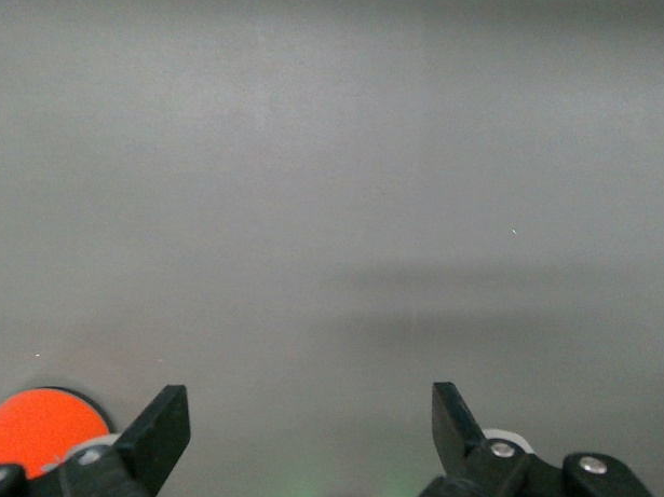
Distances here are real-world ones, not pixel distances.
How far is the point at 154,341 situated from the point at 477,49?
0.602 metres

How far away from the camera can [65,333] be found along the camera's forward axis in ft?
2.026

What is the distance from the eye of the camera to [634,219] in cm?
57.2

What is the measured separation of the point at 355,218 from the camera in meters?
0.577

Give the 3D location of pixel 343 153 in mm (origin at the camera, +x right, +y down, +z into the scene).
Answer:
(16, -127, 560)

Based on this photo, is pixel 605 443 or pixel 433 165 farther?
pixel 605 443

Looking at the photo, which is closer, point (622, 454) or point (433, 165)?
point (433, 165)

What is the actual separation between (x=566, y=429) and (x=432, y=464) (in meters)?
0.214

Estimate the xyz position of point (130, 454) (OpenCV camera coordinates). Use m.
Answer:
(-0.055, 0.057, 0.114)

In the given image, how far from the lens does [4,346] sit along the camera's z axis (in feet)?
2.044

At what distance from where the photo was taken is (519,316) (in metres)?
0.602

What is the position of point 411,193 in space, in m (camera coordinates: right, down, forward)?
(0.109, -0.075, 0.569)

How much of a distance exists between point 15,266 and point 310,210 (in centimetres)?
43.0

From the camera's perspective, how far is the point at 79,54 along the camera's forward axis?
1.774 feet

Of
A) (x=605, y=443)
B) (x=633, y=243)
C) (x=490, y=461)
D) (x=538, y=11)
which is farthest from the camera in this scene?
(x=605, y=443)

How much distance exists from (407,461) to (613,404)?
0.328 metres

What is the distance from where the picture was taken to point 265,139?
1.831 feet

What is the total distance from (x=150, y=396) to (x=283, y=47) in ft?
1.762

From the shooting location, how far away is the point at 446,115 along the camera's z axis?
549mm

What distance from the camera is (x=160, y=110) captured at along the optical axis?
0.553 m

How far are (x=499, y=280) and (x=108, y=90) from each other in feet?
1.935

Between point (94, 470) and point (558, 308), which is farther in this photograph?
point (558, 308)

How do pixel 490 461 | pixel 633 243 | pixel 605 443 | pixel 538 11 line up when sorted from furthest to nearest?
pixel 605 443, pixel 633 243, pixel 538 11, pixel 490 461
